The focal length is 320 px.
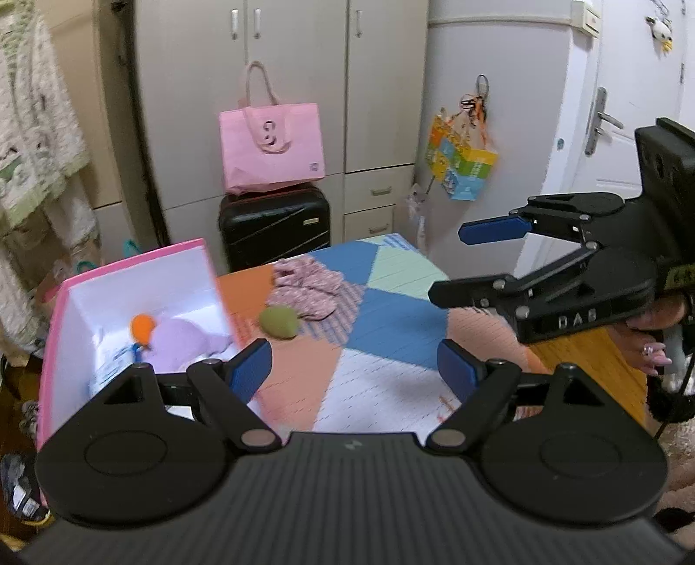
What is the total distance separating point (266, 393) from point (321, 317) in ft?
0.417

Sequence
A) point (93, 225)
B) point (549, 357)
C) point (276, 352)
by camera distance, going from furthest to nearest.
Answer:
point (549, 357) → point (93, 225) → point (276, 352)

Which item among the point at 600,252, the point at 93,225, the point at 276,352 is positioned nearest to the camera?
the point at 600,252

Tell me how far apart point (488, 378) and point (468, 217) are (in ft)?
3.720

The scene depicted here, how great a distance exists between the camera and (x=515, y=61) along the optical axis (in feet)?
2.380

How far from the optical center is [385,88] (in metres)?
1.098

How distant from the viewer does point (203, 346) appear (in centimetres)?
34.3

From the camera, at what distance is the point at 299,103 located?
939 mm

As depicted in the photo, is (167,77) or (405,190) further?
(405,190)

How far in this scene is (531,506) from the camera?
37 mm

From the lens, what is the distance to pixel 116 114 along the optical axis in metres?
0.850

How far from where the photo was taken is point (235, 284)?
0.474 m

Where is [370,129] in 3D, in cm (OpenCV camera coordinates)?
(7.8, -53.6, 117.9)

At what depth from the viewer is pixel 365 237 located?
1.490 meters

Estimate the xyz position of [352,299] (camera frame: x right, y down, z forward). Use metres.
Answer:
(0.003, 0.044, 0.460)

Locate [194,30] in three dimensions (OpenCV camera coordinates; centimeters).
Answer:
(-47.2, -72.0, 69.8)

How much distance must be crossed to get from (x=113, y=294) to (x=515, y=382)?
1.433 feet

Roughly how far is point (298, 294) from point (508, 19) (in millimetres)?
994

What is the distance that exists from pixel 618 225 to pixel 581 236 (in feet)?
0.093

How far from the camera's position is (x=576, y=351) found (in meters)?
1.153

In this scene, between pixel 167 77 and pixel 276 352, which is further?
pixel 167 77

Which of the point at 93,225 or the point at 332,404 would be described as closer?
the point at 332,404

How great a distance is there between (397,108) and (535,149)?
0.601 metres
